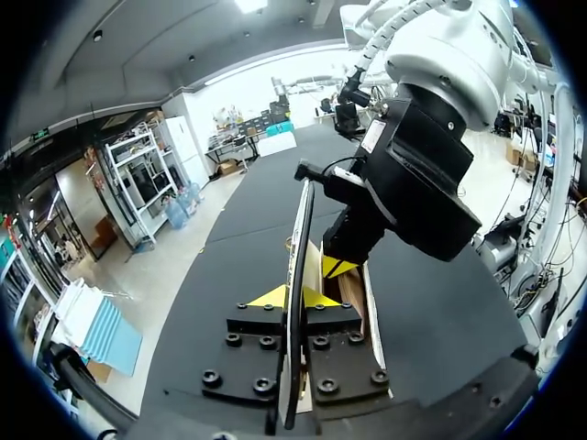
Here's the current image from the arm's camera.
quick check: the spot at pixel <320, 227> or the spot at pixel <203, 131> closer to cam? spot at pixel <320, 227>
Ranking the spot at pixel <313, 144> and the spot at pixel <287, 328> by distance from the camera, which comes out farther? spot at pixel <313, 144>
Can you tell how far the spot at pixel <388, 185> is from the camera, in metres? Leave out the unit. 0.09
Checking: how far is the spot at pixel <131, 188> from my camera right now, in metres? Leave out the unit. 2.33
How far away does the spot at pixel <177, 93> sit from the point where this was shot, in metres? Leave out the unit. 3.72
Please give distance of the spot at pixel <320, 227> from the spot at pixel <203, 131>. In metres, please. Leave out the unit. 5.43
